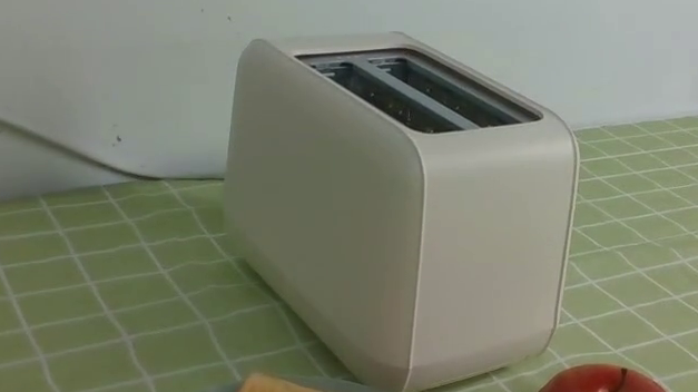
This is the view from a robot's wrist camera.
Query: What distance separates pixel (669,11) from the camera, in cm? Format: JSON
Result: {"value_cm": 107.9}
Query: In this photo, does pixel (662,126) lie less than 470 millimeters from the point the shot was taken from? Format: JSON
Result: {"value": false}
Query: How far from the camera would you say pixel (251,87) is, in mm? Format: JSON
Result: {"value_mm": 650}
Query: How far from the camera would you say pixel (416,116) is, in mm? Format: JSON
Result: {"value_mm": 593}
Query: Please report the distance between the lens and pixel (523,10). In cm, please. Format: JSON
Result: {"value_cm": 97.7}
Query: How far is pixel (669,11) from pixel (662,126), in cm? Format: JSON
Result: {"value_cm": 14.2}
